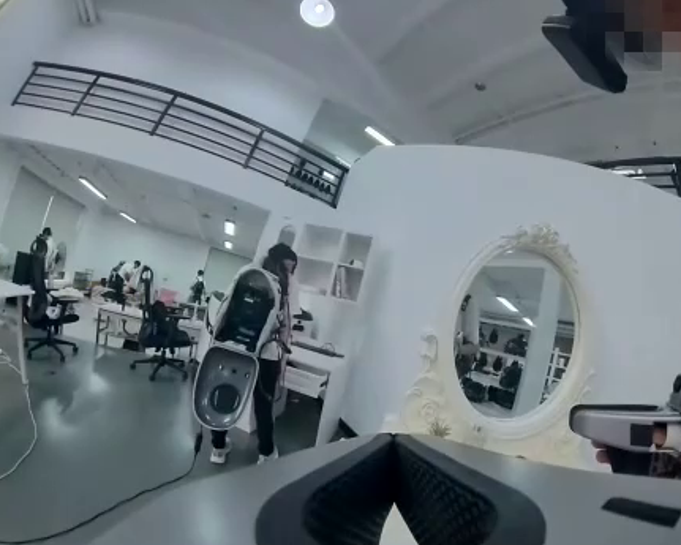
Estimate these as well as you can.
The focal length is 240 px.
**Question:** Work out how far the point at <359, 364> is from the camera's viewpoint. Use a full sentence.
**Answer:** The scene depth at the point at <359, 364> is 6.7 feet.

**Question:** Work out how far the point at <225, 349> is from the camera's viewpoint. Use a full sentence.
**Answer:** The scene depth at the point at <225, 349> is 4.1 feet.

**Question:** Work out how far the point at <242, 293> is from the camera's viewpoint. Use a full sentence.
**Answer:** The scene depth at the point at <242, 293> is 4.4 feet.

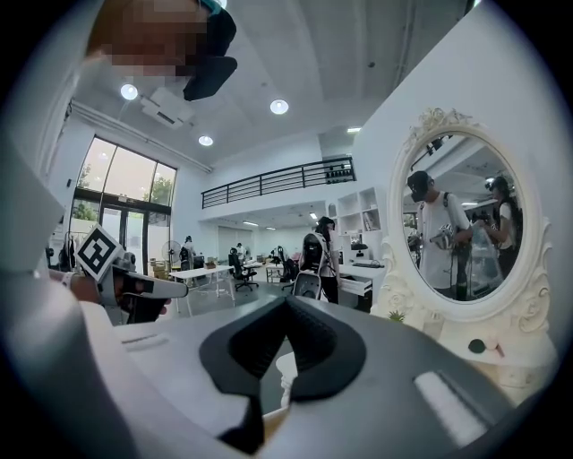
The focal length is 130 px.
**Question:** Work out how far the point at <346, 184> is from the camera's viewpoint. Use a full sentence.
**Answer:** The scene depth at the point at <346, 184> is 11.4 feet.

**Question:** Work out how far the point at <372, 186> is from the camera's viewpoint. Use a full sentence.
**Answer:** The scene depth at the point at <372, 186> is 5.3 feet.

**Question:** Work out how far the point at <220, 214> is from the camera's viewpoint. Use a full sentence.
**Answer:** The scene depth at the point at <220, 214> is 16.1 feet.

